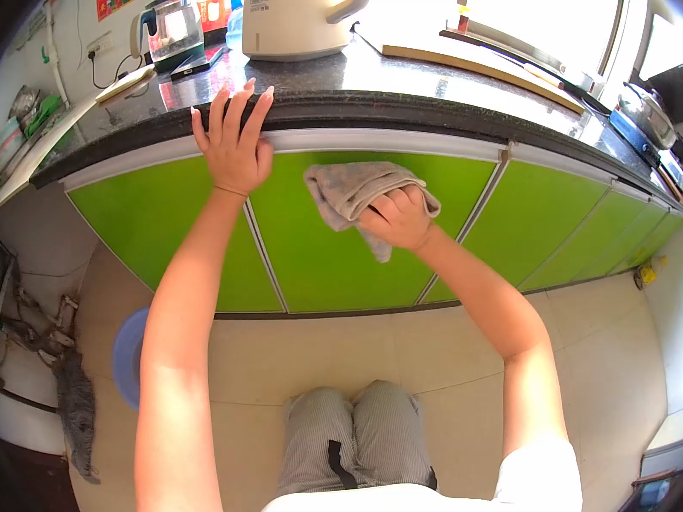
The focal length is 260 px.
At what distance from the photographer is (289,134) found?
31.3 centimetres

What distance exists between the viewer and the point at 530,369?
8.84 inches

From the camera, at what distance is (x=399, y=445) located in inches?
20.27

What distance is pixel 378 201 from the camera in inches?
11.05

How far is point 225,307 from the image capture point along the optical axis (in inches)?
43.07

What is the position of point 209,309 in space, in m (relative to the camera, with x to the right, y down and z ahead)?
(-0.141, 0.057, 0.251)

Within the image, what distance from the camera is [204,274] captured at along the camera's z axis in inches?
9.88

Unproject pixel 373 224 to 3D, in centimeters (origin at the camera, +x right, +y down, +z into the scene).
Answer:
(3.6, -3.6, 29.7)

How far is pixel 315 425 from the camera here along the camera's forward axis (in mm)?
550

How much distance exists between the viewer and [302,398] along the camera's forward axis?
63.7cm

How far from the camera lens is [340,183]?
0.954 feet
